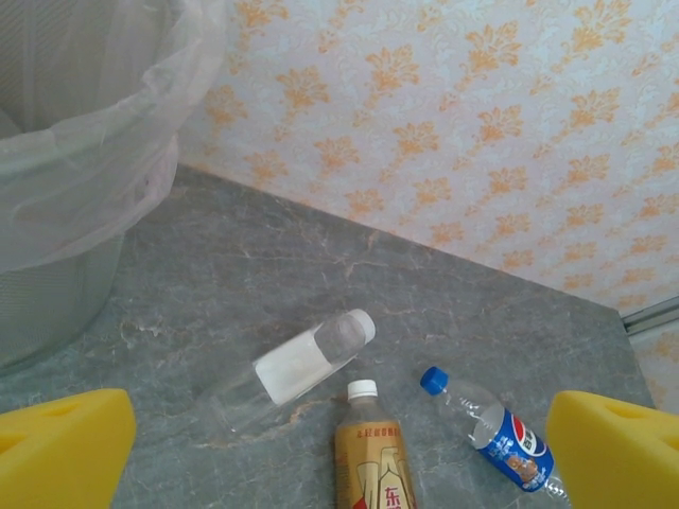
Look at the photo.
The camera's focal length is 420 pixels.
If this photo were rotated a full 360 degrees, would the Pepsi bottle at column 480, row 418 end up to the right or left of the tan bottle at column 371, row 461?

right

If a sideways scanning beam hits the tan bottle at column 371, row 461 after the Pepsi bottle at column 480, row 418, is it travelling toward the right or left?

left

